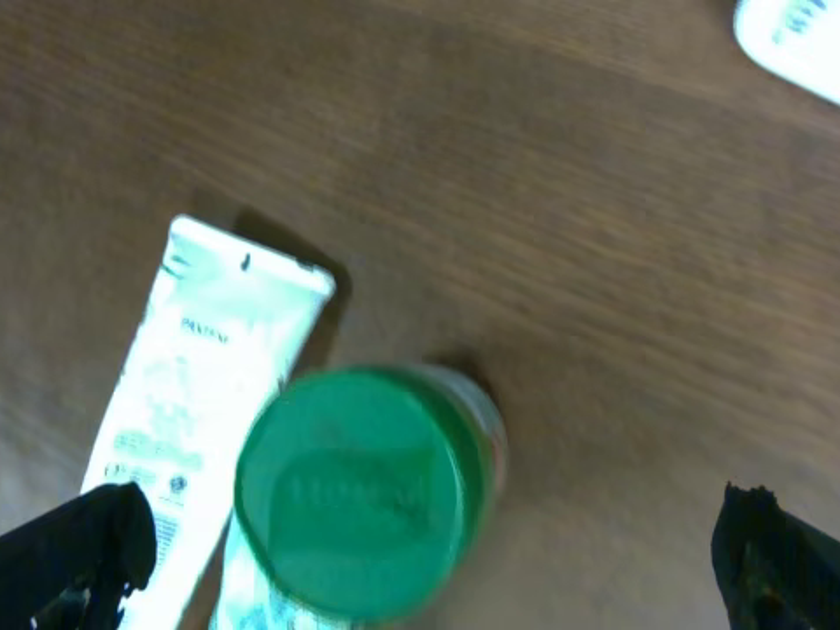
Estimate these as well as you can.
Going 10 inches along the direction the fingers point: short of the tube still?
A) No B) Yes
A) No
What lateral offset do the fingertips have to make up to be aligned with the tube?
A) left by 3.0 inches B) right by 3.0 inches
A) left by 3.0 inches
